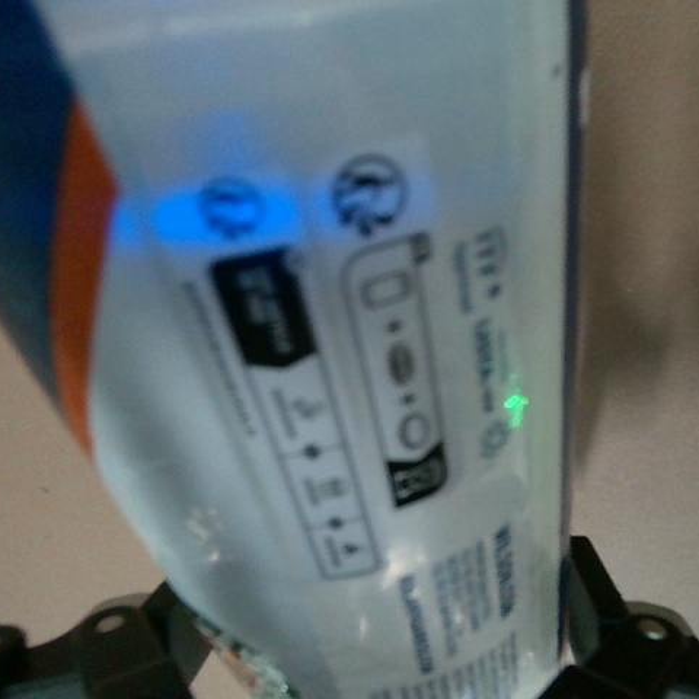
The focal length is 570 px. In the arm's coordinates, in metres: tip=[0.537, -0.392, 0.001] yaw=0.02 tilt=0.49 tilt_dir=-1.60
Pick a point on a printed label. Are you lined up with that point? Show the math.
Printed label: pixel (357, 364)
Spot straight below the gripper: (401, 537)
Offset right in the image ≈ 0.004 m
Offset up in the image ≈ 0.102 m
Image right, in the arm's axes = (cos(yaw), sin(yaw)) = (cos(0.02), sin(0.02)) = (1.000, 0.020)
Image up, in the arm's axes = (-sin(yaw), cos(yaw)) = (-0.020, 1.000)
Move = offset right * image right + offset up * image up = 0.004 * (1.000, 0.020) + 0.102 * (-0.020, 1.000) = (0.002, 0.102) m
Goal = tip + move = (0.537, -0.392) + (0.002, 0.102) = (0.539, -0.290) m
Length of the move = sqrt(0.002^2 + 0.102^2) = 0.102 m
Lined up (within 0.02 m)? 0.102 >= 0.02, so no
